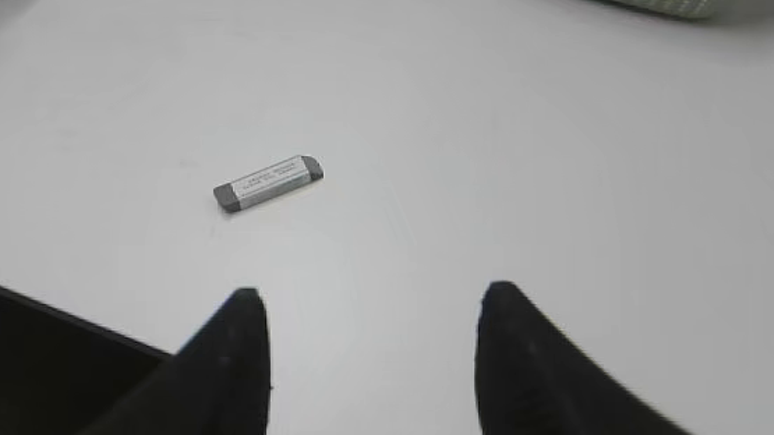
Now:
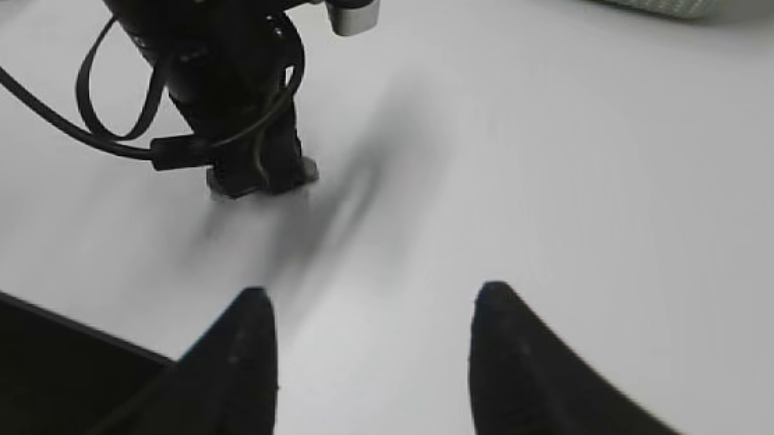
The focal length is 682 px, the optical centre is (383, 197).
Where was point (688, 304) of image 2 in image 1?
[691, 304]
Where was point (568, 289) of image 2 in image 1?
[571, 288]
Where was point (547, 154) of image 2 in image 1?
[550, 153]
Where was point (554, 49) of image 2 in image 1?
[558, 49]
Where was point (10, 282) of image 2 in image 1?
[13, 277]
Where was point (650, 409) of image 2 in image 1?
[653, 409]
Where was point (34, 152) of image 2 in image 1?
[37, 149]
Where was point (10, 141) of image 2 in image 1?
[14, 137]
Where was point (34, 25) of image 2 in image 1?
[38, 22]
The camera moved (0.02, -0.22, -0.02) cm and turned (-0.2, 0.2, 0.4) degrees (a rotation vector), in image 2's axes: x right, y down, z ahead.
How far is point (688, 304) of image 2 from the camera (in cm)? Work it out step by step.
Match in image 1: (691, 304)
Lens distortion: small
Without the rotation = (691, 304) rotated by (0.2, -0.2, -0.4) degrees = (689, 299)
Shift in y = 299 − 304 = -5 px, too small to triangulate
Estimated depth ≈ 35.3 cm
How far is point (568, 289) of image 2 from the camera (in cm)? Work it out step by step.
Match in image 1: (571, 288)
Lens distortion: small
Without the rotation = (571, 288) rotated by (0.2, -0.2, -0.4) degrees = (569, 284)
Shift in y = 284 − 289 = -5 px, too small to triangulate
Estimated depth ≈ 35.8 cm
